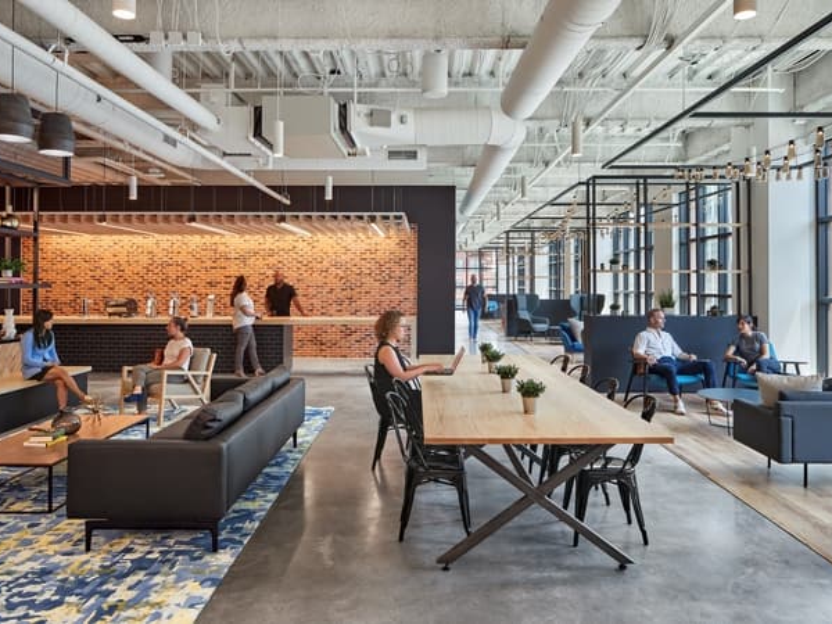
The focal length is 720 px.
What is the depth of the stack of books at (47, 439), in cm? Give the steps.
Endpoints: (23, 442), (67, 438)
Actual size ≈ 31.8 cm
Size in the image = sqrt((67 - 23)^2 + (442 - 438)^2) = 44 px
Depth = focal length * actual size / size in the image = 720 * 31.8 / 44 = 520.4 cm
